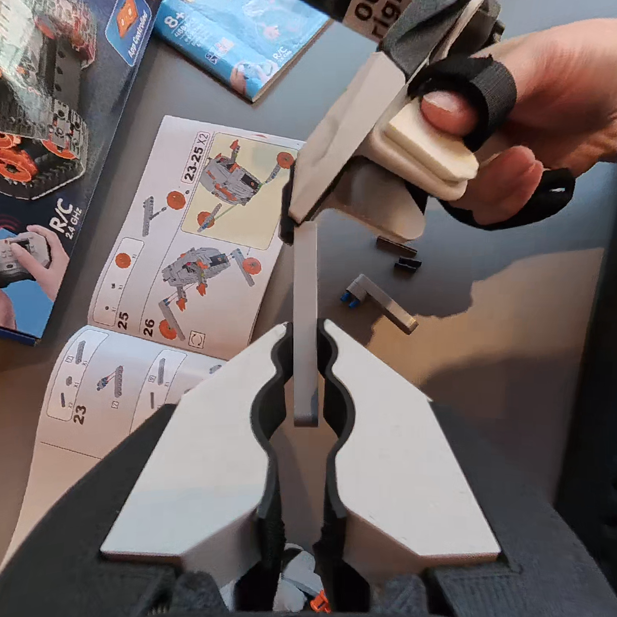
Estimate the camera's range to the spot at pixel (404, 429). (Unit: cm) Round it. about 8 cm
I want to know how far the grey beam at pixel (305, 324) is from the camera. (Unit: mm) about 133 mm
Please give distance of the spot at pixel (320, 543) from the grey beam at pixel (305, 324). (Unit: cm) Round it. about 19 cm
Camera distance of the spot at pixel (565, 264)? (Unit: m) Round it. about 0.30 m
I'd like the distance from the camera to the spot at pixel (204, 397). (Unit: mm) about 96 mm
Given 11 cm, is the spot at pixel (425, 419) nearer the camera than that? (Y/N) Y
